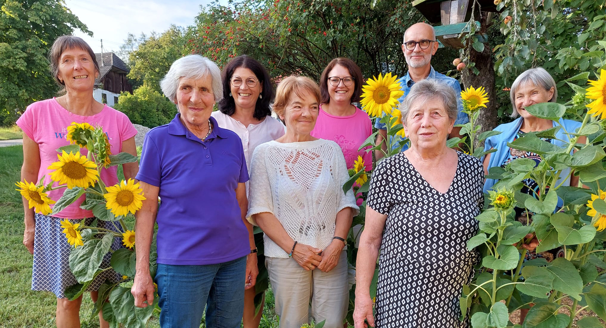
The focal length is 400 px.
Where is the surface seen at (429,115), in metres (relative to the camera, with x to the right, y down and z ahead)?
(0.52, -0.20, 1.65)

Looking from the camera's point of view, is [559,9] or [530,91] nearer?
[530,91]

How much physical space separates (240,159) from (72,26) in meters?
18.4

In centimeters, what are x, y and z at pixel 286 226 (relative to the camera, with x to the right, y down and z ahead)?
(-9, 32, 205)

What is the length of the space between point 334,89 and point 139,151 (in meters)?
10.2

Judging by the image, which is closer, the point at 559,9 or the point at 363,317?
the point at 363,317

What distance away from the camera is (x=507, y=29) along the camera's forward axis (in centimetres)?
266

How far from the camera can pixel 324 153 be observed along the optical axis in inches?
84.7

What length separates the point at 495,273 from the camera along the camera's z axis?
1.36 m

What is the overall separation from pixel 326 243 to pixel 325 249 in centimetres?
3

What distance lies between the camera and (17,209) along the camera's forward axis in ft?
22.2

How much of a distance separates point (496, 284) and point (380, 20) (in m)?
6.53

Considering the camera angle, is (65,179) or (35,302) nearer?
(65,179)

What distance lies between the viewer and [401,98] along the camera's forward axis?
2643 millimetres

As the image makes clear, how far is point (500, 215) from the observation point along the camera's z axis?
4.16ft

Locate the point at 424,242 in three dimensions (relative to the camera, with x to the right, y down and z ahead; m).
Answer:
(0.47, 0.31, 1.55)

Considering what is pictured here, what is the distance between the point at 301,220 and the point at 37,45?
16.2 metres

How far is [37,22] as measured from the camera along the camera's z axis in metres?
14.8

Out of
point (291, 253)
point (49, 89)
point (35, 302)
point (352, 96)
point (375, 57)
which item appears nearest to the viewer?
point (291, 253)

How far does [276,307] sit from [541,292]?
1.23 meters

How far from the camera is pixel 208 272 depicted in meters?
1.78

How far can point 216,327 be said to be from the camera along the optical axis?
6.29ft

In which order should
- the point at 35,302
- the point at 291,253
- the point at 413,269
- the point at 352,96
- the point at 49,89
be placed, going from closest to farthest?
the point at 413,269, the point at 291,253, the point at 352,96, the point at 35,302, the point at 49,89
